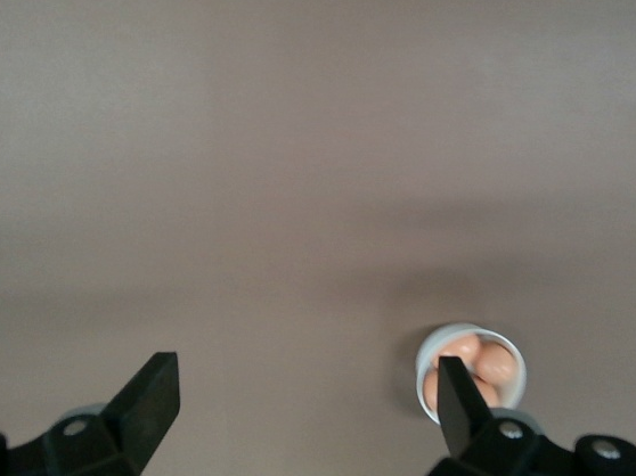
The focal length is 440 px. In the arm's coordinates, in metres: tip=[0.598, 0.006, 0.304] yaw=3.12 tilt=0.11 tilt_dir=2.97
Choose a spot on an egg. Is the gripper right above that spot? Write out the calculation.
Egg: pixel (496, 367)
Where the gripper would land: (296, 222)
Error right in the image ≈ 0.209 m
Error up in the image ≈ -0.160 m
Image right, in the arm's axes = (cos(yaw), sin(yaw)) = (cos(3.12), sin(3.12)) = (-1.000, 0.022)
Image up, in the arm's axes = (-sin(yaw), cos(yaw)) = (-0.022, -1.000)
Move = error right * image right + error up * image up = 0.209 * (-1.000, 0.022) + (-0.160) * (-0.022, -1.000) = (-0.205, 0.165) m
Target = tip + move = (0.598, 0.006) + (-0.205, 0.165) = (0.393, 0.171) m
Distance to move = sqrt((-0.205)^2 + 0.165^2) = 0.263 m
Lined up (within 0.02 m)? 0.263 >= 0.02, so no
